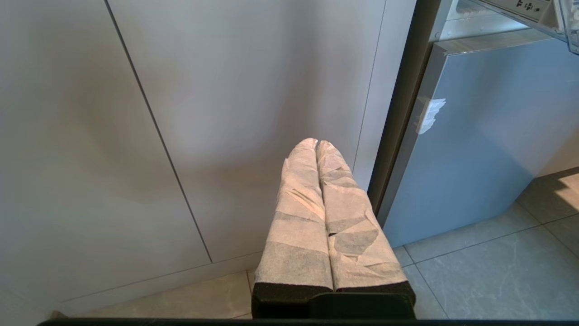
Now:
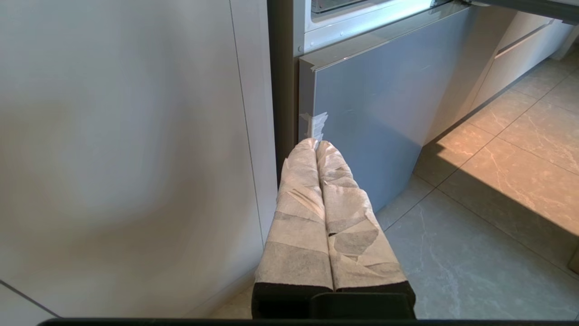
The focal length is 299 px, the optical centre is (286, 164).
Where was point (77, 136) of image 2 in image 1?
[250, 67]
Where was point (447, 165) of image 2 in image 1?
[565, 206]
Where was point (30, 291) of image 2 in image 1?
[183, 176]
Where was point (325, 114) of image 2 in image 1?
[443, 100]
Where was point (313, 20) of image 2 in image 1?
[458, 9]
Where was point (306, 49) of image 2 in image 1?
[442, 36]
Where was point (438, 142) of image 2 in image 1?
[561, 179]
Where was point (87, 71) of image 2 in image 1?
[273, 19]
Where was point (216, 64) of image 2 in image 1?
[362, 34]
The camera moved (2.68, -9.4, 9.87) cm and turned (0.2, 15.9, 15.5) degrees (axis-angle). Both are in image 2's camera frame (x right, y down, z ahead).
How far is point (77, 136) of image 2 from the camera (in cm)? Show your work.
Same point in image 1: (250, 67)
Lens distortion: small
Corrected for the turn = (250, 67) rotated by (-0.2, -15.9, -15.5) degrees = (134, 86)
Shift in x = 134 - 77 = 57 px
Pixels from centre = 134 - 286 = -152 px
Depth = (focal length × move right - pixels from centre × move ahead) / shift = (299 × 2.68 - (-152) × 9.87) / 57 = (801.32 - (-1500.24)) / 57 = 2301.56 / 57 = 40.4 cm
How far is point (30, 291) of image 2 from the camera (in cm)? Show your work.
Same point in image 1: (183, 176)
Lens distortion: small
Corrected for the turn = (183, 176) rotated by (-0.2, -15.9, -15.5) degrees = (87, 222)
Shift in y = 222 - 291 = -69 px
Pixels from centre = 222 - 164 = 58 px
Depth = (focal length × move down - pixels from centre × move ahead) / shift = (299 × (-9.4) - 58 × 9.87) / (-69) = (-2810.6 - 572.46) / (-69) = -3383.06 / (-69) = 49.0 cm
